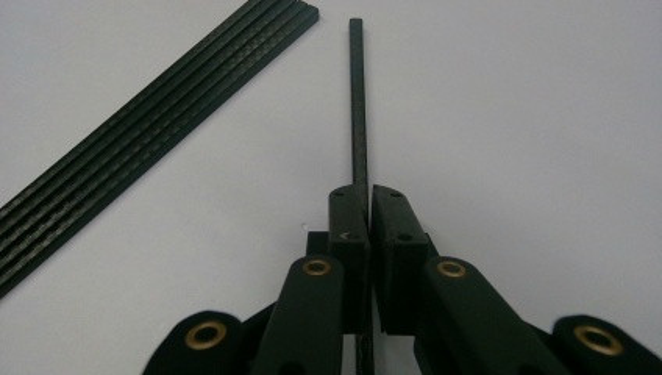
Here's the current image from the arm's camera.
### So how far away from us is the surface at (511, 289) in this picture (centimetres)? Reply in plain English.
The camera is 10.9 cm from the surface at (511, 289).

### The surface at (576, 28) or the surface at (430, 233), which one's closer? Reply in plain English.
The surface at (430, 233) is the nearer one.

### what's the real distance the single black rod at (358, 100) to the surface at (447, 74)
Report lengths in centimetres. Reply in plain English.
4.4 cm or so.

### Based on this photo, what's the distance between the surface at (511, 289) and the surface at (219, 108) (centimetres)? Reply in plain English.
My estimate is 13.0 cm.

